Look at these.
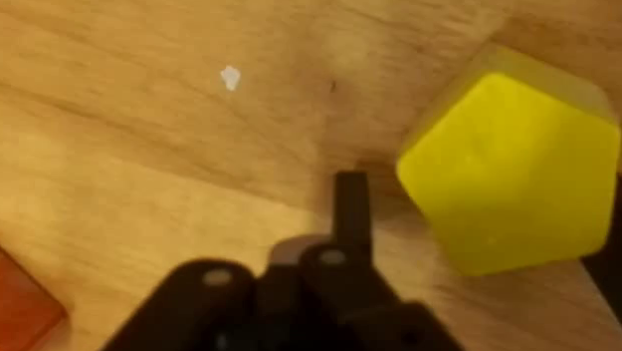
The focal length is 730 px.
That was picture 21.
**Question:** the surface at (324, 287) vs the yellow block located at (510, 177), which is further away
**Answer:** the yellow block located at (510, 177)

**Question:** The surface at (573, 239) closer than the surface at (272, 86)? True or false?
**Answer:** true

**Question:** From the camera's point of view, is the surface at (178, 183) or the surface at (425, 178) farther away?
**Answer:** the surface at (178, 183)

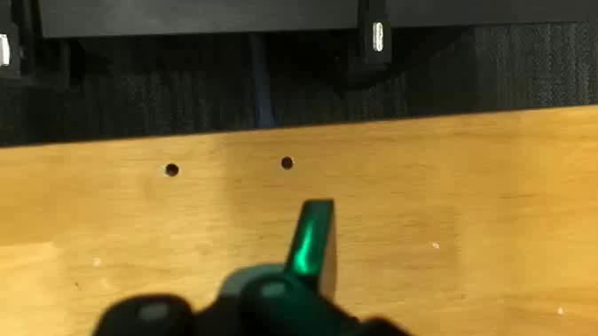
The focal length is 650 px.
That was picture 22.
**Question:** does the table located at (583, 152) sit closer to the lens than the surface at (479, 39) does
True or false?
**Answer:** true

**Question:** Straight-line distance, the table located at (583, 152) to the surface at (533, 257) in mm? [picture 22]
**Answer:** 94 mm

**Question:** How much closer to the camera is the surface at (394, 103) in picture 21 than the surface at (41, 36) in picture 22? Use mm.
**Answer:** 319 mm

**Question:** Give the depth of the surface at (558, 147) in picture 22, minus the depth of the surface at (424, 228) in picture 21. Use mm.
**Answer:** 318 mm

